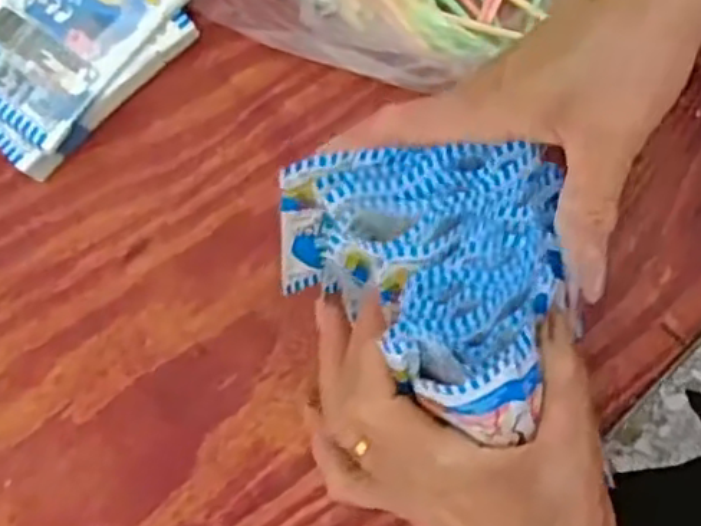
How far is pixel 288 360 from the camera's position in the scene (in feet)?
1.279

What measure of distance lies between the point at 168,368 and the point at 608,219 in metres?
0.206

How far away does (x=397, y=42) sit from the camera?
0.398 m

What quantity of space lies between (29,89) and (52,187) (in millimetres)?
46

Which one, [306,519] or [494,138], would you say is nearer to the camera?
[494,138]

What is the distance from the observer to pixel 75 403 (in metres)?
0.392

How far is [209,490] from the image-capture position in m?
0.381

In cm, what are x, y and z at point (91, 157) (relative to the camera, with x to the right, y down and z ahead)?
(-12.2, -5.0, 41.4)

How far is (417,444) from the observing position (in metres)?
0.295

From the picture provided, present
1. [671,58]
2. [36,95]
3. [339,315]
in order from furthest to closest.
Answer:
1. [36,95]
2. [339,315]
3. [671,58]

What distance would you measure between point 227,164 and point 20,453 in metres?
0.160

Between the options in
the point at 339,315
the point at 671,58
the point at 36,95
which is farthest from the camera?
the point at 36,95

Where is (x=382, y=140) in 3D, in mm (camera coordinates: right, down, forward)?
(12, -44, 310)

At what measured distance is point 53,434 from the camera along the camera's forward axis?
1.281ft

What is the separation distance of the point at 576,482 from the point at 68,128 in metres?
0.268

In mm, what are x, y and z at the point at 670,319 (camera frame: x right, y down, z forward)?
(145, 26, 381)

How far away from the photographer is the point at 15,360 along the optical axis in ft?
1.309

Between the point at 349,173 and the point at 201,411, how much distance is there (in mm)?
143

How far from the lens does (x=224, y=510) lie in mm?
378

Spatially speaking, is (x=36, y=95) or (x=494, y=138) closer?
(x=494, y=138)

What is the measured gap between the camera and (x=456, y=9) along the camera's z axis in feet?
1.347

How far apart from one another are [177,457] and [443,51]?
0.722 ft
